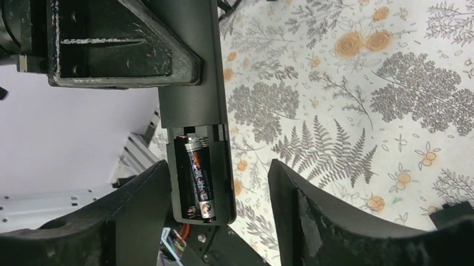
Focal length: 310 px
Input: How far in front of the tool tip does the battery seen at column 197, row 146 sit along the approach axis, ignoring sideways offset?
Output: 1.8 cm
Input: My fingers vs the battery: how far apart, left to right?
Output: Left by 1.1 cm
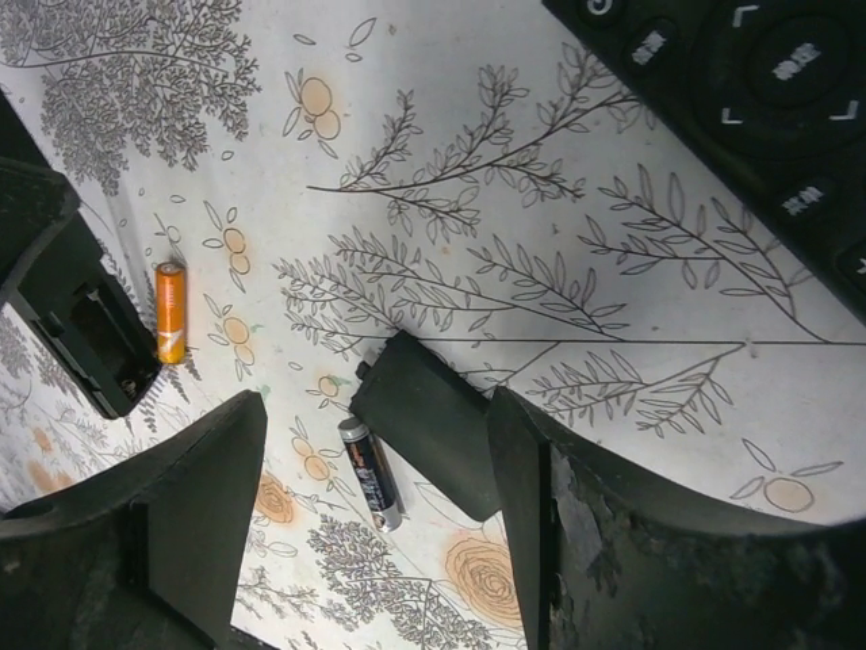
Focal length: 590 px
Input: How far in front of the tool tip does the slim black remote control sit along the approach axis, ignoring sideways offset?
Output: 0.5 cm
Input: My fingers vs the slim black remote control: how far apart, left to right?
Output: Right by 6.5 cm
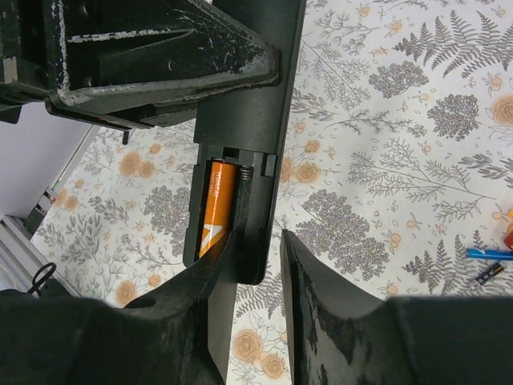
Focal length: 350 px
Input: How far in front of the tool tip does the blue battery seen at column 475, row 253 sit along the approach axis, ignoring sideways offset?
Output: 10.8 cm
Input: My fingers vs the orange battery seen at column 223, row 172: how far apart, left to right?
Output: Left by 1.4 cm
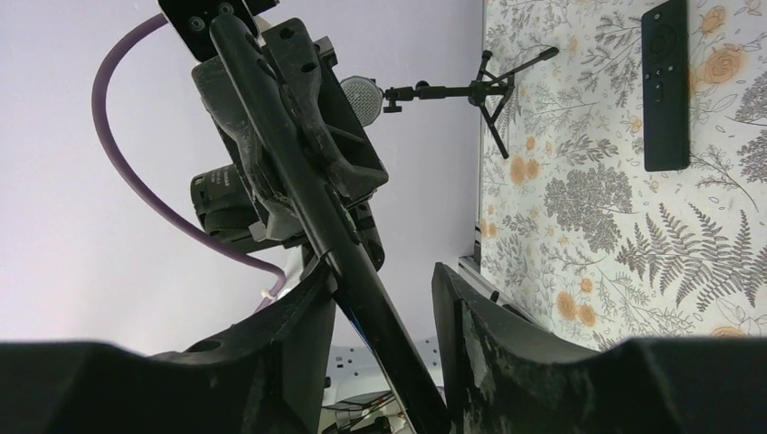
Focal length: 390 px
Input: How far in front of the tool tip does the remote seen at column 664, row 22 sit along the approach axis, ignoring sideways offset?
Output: 28.7 cm
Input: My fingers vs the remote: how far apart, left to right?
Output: Right by 25.5 cm
